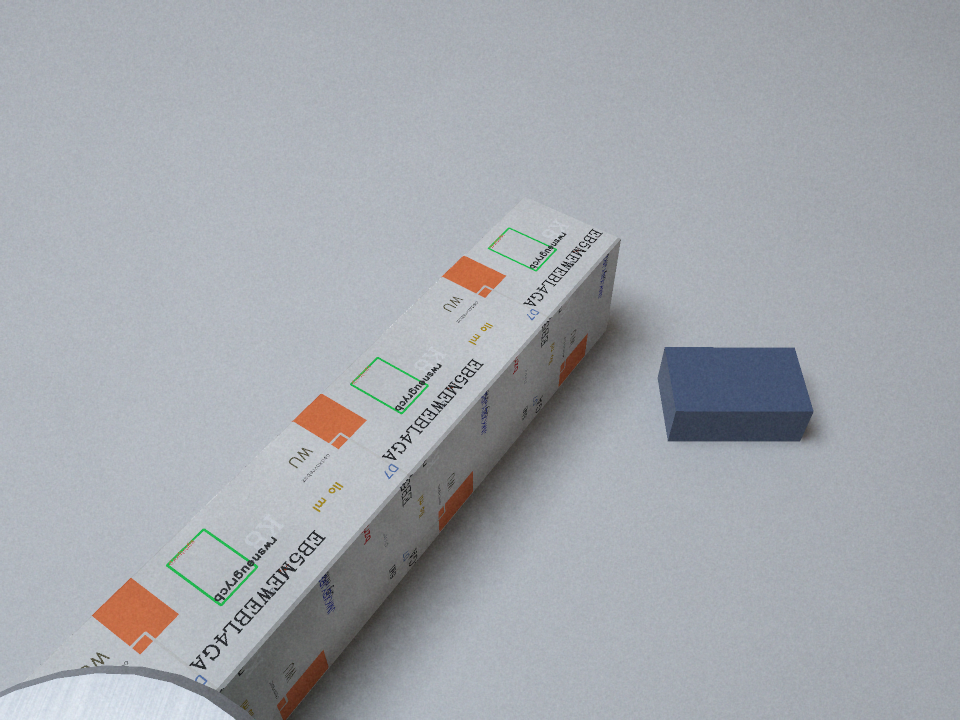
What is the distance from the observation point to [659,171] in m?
0.386

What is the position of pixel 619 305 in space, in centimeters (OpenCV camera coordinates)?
(5.1, -2.0, 33.5)

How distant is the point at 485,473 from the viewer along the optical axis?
0.932 feet

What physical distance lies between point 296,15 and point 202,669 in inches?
14.24

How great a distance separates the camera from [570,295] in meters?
0.277

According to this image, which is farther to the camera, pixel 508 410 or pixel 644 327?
pixel 644 327

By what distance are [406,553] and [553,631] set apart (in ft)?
0.150

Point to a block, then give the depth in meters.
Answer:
(733,394), 0.288 meters

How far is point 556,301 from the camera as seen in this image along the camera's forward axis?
275mm

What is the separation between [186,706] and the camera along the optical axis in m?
0.129

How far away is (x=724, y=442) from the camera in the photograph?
0.296m

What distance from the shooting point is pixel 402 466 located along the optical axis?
236 millimetres

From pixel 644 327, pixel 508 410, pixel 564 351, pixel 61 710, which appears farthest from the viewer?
pixel 644 327

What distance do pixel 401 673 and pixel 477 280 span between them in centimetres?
11.5

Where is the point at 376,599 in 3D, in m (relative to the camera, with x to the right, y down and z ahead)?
(-0.028, 0.066, 0.253)

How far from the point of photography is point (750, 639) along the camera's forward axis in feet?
0.829

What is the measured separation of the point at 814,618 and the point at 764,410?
63mm

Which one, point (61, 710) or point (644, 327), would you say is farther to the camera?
point (644, 327)
